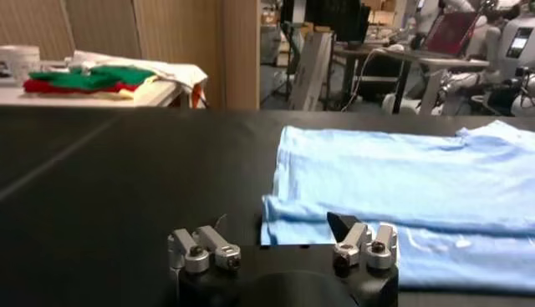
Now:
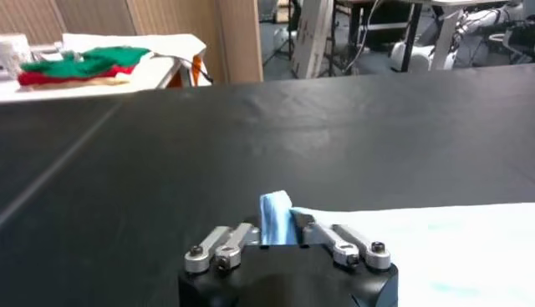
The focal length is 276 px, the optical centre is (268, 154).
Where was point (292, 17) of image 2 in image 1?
[292, 62]
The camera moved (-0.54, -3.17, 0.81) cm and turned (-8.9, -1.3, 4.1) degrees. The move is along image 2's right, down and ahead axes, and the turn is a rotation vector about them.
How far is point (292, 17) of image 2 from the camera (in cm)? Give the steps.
Same point in image 1: (292, 62)
Lens distortion: small
Corrected for the turn = (292, 62) rotated by (8.9, 1.3, -4.1) degrees = (291, 9)
Disparity in y = 9 - 17 = -8 px, too small to triangulate
Estimated depth ≈ 257.6 cm
